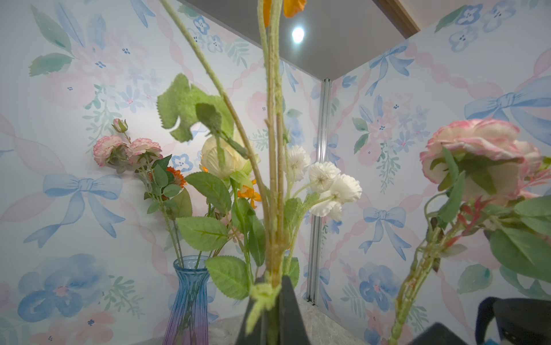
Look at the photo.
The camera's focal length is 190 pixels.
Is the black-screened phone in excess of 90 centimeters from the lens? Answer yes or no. Not in view.
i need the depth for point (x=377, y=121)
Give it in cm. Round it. 72
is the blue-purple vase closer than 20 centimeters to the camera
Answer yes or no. No.
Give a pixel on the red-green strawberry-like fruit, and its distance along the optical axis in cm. Not in view.
